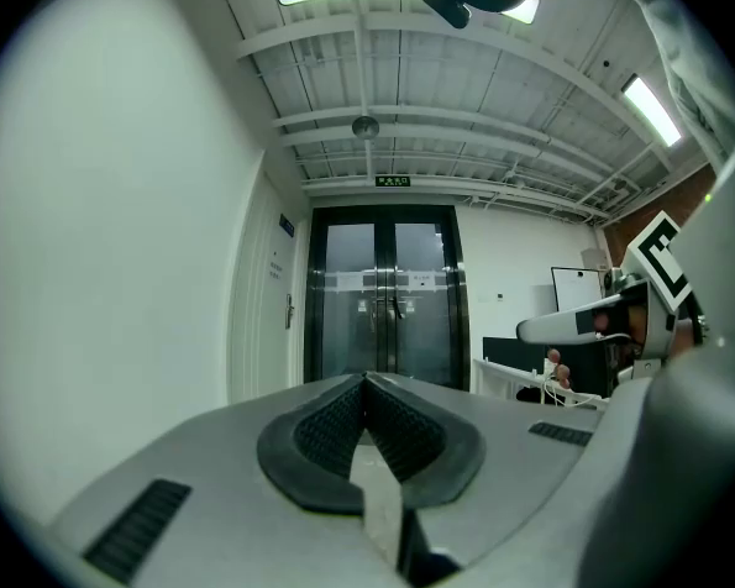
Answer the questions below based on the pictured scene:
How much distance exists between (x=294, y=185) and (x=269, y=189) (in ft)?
1.65

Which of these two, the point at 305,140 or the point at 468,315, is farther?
the point at 468,315

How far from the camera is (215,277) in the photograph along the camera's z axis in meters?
0.81

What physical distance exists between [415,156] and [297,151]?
1251mm

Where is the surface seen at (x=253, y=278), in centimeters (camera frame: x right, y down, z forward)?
(-80.9, -10.5, 119.6)

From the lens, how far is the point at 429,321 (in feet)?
7.02

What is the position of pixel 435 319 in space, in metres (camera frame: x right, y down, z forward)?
(0.802, 0.303, 2.141)

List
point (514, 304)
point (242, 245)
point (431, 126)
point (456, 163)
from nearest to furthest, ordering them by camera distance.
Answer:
point (242, 245), point (431, 126), point (456, 163), point (514, 304)

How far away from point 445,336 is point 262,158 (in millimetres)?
2474

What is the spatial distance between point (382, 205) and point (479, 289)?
1608 millimetres

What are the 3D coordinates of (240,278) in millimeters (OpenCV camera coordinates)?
(-812, -93, 1045)

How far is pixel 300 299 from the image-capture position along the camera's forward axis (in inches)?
76.37

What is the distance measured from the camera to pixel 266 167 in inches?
45.49

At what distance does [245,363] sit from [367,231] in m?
1.99

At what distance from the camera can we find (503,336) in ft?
6.42

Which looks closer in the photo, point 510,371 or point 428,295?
point 510,371

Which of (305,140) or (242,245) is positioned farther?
(305,140)

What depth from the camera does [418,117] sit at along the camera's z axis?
1.19 metres

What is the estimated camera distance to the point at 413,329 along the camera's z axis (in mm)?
2135

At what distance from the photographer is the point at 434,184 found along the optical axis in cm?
183.8

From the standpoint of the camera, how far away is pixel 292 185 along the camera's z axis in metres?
1.64

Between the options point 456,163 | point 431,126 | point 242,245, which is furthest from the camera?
point 456,163

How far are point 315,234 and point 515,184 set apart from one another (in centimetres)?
261.5
